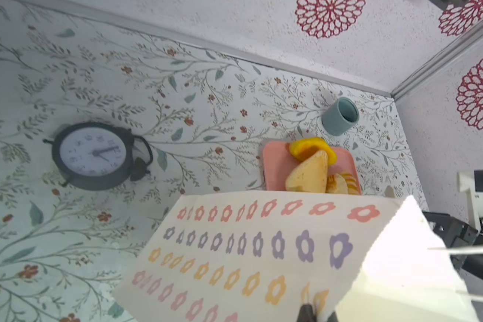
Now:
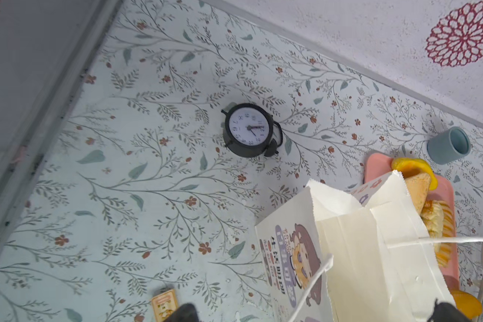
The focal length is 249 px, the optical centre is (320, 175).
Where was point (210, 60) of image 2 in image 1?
[8, 73]
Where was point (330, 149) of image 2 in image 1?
[218, 150]
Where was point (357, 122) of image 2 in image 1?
[243, 113]
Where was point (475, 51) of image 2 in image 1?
[343, 19]
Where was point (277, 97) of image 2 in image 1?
[133, 104]
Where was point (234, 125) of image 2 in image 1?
[72, 155]
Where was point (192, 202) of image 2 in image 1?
[30, 272]
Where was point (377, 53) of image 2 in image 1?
[248, 32]
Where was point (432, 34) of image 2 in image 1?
[298, 7]
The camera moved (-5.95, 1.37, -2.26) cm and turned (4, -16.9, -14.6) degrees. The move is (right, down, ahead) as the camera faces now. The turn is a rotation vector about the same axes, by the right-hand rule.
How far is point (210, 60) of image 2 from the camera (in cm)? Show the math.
In image 1: (8, 73)
Lens distortion: small, but non-square pixels can throw off triangulation
Depth by eye ≈ 49.4 cm
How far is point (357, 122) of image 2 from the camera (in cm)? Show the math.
In image 1: (243, 113)
Lens distortion: small
Corrected for the turn = (243, 113) rotated by (-4, 16.9, 14.6) degrees = (333, 126)
Disparity in x = 333 - 357 = -24 px
Pixels from centre = 333 - 320 = 13 px
Depth = (focal length * move right - pixels from centre * move ahead) / disparity = (249 * (-5.95) - 13 * (-2.26)) / (-24) = (-1481.55 - (-29.38)) / (-24) = -1452.17 / (-24) = 60.5 cm
